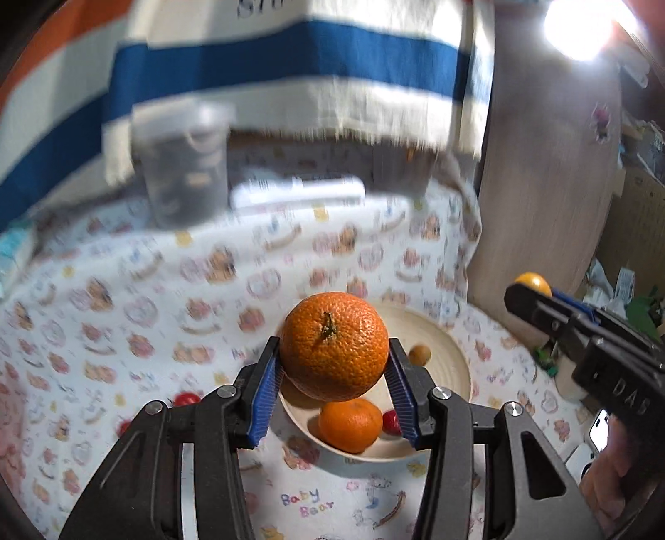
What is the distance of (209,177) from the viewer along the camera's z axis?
18.9cm

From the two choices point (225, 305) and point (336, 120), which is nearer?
point (336, 120)

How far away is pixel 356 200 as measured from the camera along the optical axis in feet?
0.861

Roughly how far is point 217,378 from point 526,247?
42.1 cm

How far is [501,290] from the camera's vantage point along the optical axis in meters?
0.330

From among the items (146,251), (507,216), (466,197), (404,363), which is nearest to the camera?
(404,363)

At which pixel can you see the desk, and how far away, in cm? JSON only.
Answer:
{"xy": [125, 299], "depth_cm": 18.2}

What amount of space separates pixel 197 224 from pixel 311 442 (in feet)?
0.712

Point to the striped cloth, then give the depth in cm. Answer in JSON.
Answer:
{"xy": [291, 58], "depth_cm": 16.2}

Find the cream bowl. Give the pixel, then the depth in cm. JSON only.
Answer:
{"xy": [453, 353], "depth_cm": 25.2}

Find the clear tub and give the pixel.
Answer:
[183, 166]

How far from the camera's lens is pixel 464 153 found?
21.2 cm

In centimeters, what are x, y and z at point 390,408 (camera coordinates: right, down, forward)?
(5.6, 12.6, 21.5)

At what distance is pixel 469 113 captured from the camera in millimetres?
183

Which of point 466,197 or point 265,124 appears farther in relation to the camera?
point 466,197

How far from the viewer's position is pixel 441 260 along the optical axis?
331mm

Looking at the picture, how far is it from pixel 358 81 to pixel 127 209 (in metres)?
0.284

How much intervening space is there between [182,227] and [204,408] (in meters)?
0.182

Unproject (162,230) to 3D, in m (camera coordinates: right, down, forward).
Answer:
(-0.157, -0.044, 0.197)

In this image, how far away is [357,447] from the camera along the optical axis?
0.523 ft

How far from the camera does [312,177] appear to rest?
257 millimetres
